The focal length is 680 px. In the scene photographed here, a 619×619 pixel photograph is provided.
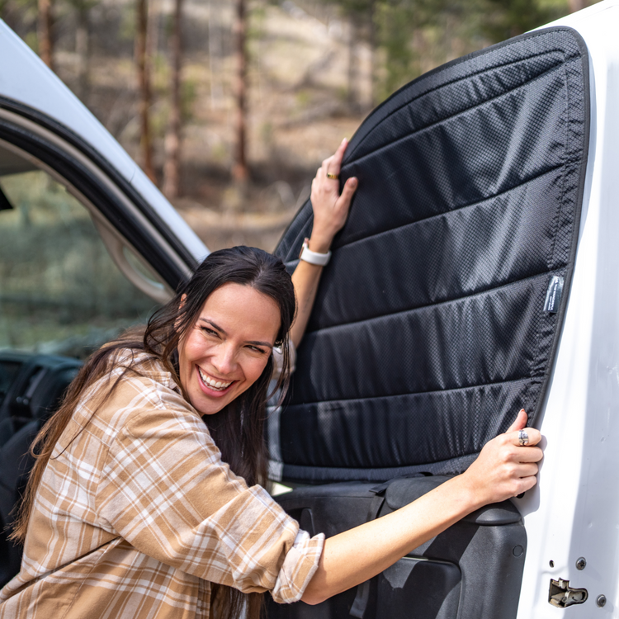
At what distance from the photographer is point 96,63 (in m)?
24.5

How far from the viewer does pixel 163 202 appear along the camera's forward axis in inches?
87.3

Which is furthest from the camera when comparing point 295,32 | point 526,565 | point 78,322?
point 295,32

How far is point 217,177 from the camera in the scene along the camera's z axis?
73.3 feet

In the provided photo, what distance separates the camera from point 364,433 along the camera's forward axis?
190 cm

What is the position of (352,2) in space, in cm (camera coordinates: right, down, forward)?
(135, -957, 2132)

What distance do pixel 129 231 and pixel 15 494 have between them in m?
0.93

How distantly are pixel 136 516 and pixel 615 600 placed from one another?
957mm

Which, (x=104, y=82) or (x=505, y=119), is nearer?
(x=505, y=119)

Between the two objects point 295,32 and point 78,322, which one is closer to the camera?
point 78,322

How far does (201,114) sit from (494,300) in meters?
26.0

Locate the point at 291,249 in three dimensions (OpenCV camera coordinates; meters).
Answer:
(-0.06, -0.20, 2.24)

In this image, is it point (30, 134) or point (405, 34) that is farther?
point (405, 34)

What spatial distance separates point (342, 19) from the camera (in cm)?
2583

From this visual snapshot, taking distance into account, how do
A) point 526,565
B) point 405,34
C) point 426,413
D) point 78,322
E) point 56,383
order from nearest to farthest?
point 526,565 → point 426,413 → point 56,383 → point 78,322 → point 405,34

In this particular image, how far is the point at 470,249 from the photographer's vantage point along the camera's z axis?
5.23 feet

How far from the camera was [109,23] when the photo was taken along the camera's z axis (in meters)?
24.6

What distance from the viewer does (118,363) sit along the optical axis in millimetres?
1525

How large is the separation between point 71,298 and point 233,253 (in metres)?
8.71

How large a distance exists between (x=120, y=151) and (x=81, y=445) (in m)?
1.01

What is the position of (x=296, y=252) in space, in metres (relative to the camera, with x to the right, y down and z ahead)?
(-0.04, -0.19, 2.22)

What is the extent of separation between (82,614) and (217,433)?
526 mm

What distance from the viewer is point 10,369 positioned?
2.66m
